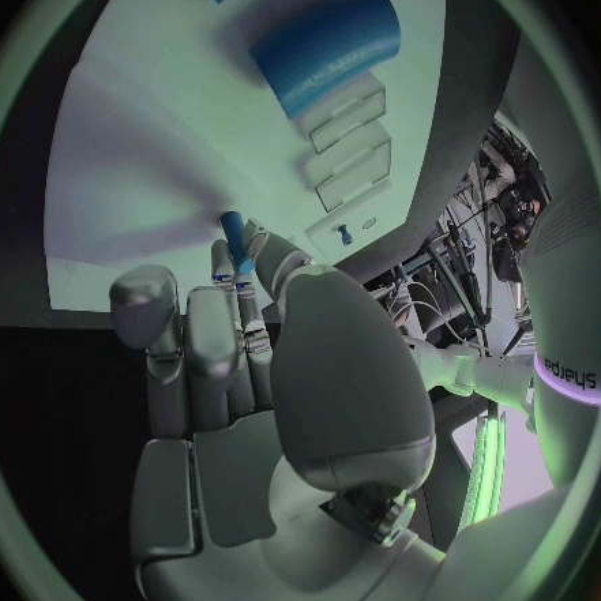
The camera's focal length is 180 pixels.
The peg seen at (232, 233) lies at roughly 12 centimeters from the camera.
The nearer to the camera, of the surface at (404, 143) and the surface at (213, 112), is the surface at (213, 112).
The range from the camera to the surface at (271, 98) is 8 centimeters.
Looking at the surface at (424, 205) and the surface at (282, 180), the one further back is the surface at (424, 205).
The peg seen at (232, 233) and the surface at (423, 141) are 20 centimeters apart.
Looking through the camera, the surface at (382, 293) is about 176 centimeters away.
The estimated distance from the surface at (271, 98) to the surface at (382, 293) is 188 centimeters.
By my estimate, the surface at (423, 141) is 14 centimeters from the camera.
